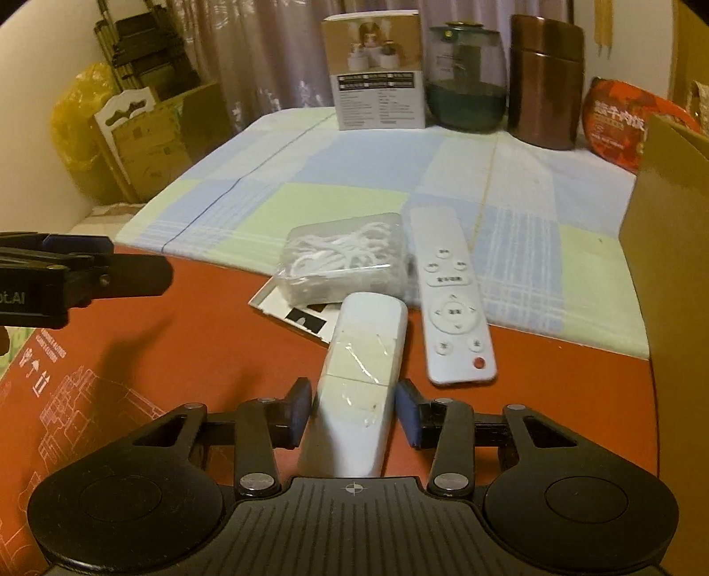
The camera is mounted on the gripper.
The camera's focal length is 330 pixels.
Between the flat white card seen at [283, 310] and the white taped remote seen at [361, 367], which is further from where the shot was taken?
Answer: flat white card
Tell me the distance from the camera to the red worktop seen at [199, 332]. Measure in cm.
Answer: 22.1
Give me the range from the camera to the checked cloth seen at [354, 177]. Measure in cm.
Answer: 33.8
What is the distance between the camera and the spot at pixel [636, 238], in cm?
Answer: 19.1
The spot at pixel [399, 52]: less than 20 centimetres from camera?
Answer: No.
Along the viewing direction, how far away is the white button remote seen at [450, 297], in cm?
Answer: 19.6
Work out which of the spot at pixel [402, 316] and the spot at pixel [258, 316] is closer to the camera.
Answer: spot at pixel [402, 316]
